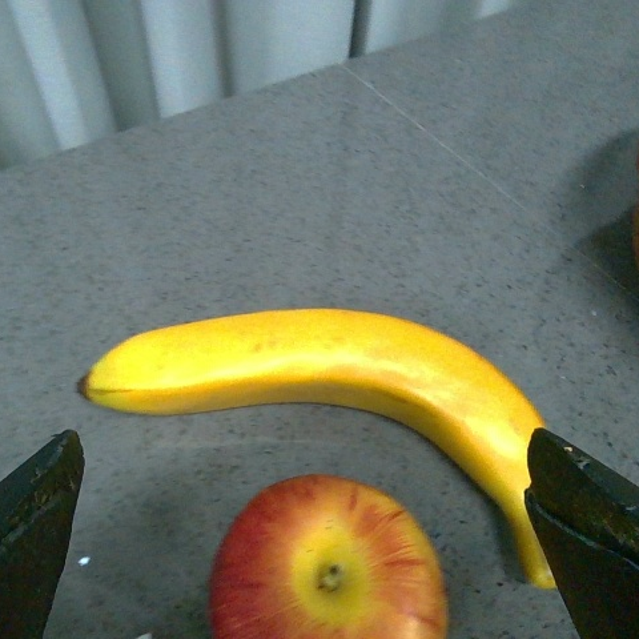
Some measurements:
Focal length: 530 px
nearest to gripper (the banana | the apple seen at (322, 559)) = the apple
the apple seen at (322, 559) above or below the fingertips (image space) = below
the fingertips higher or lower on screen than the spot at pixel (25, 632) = higher
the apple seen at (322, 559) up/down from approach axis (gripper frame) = down by 5.1 cm
